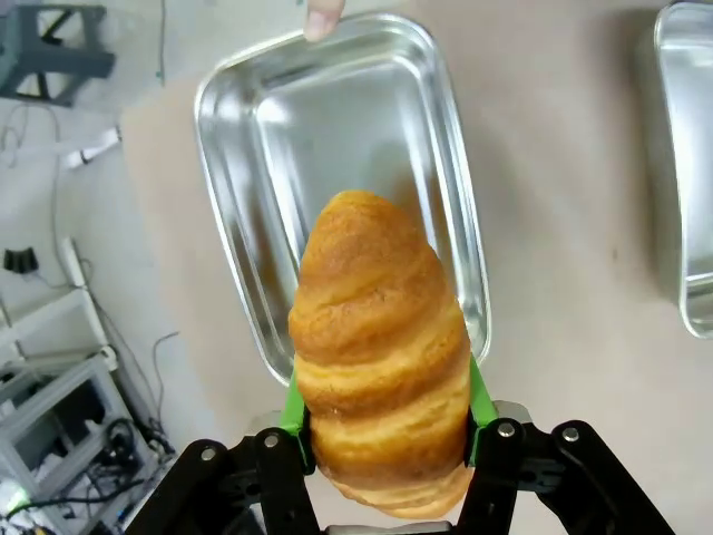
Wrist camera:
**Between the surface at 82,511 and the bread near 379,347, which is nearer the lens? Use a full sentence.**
When the bread near 379,347 and the surface at 82,511 are compared by distance to the camera, the closer is the bread near 379,347.

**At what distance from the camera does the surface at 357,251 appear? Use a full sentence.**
The depth at the surface at 357,251 is 10.5 cm.

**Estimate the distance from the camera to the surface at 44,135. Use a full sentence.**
The distance from the camera to the surface at 44,135 comes out to 130.1 cm.

